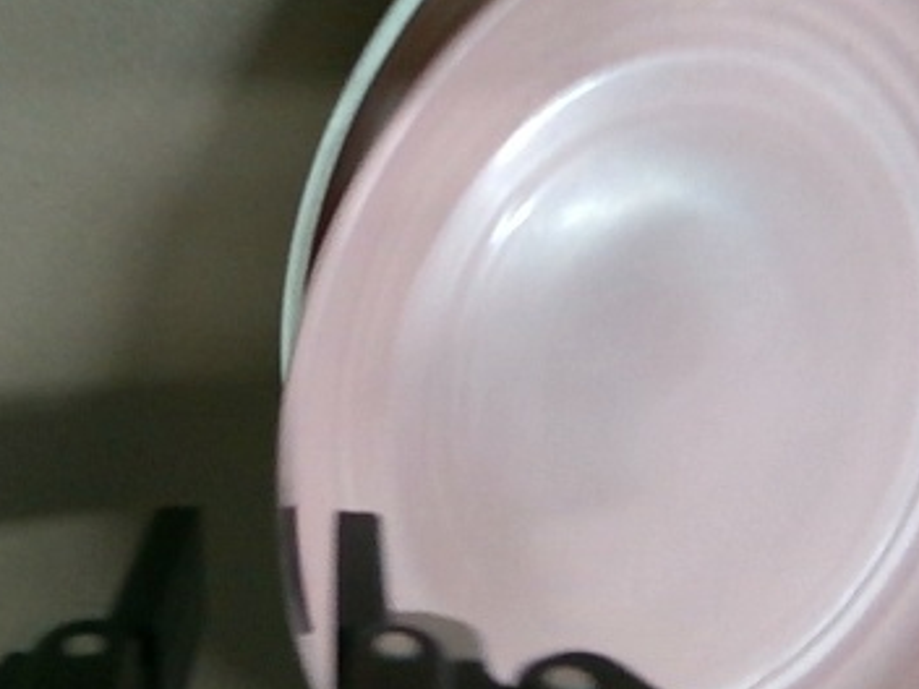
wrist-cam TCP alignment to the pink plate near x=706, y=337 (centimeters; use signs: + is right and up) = +8.5, +3.7
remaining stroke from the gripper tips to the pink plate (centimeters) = 4.0
